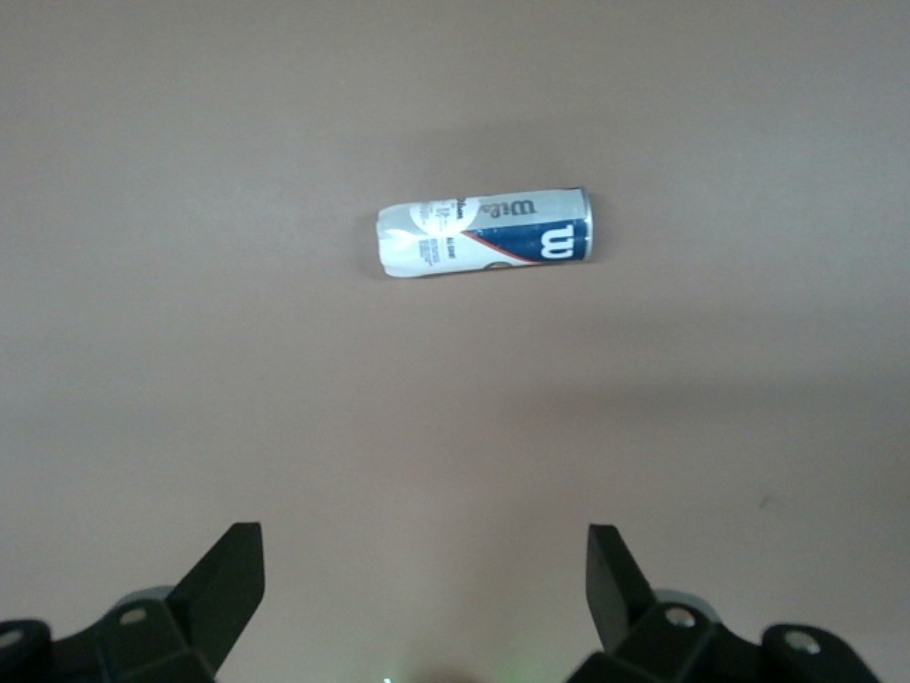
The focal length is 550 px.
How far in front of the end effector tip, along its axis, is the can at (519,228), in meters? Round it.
0.39 m.
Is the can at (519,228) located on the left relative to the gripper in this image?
No.
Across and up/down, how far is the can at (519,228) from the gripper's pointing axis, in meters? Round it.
0.07 m to the right, 0.14 m up.
